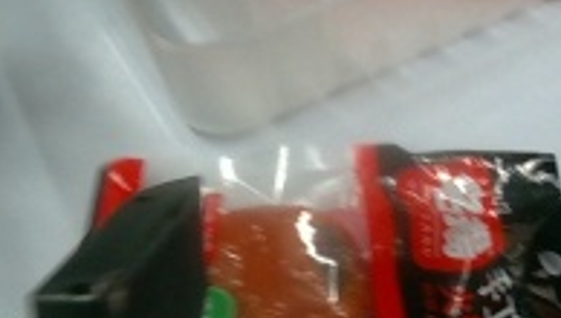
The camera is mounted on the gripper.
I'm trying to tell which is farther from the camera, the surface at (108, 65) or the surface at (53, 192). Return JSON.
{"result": "surface at (108, 65)"}
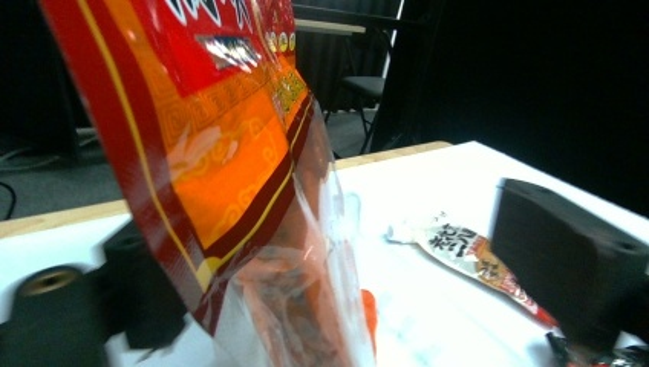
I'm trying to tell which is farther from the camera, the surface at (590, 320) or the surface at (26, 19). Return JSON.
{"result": "surface at (26, 19)"}
